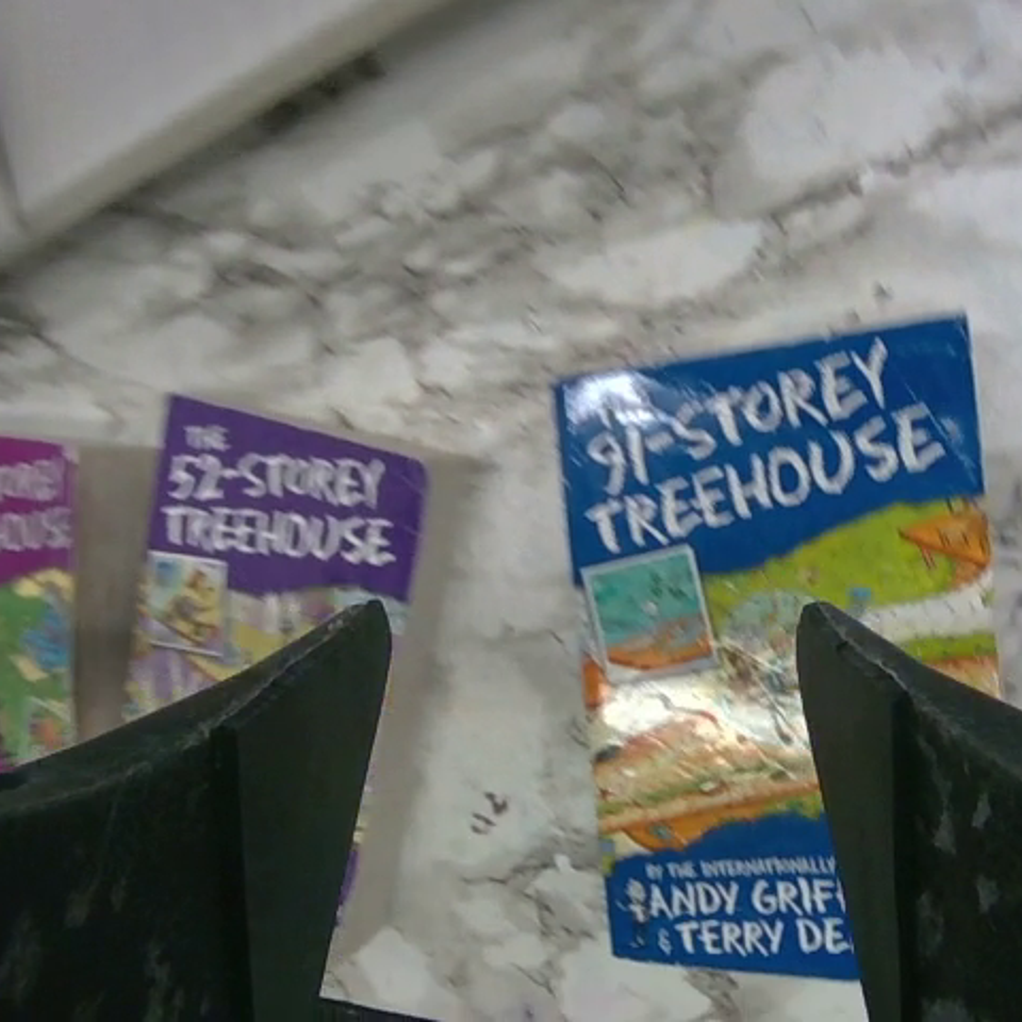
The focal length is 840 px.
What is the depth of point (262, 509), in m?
0.320
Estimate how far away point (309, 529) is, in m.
0.312
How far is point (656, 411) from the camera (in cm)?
26.6
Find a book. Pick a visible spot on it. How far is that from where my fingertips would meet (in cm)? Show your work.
Where the fingertips would meet: pixel (589, 626), depth ~ 14.9 cm
Book: pixel (746, 488), depth ~ 25.8 cm
Forward = object depth - fingertip depth = 25.8 - 14.9 = 10.9 cm
Right of the fingertips ~ 4.4 cm
Down from the fingertips ~ -2.8 cm
Distance = sqrt(forward**2 + right**2 + down**2) = sqrt(10.9**2 + 4.4**2 + (-2.8)**2) = 12.1 cm
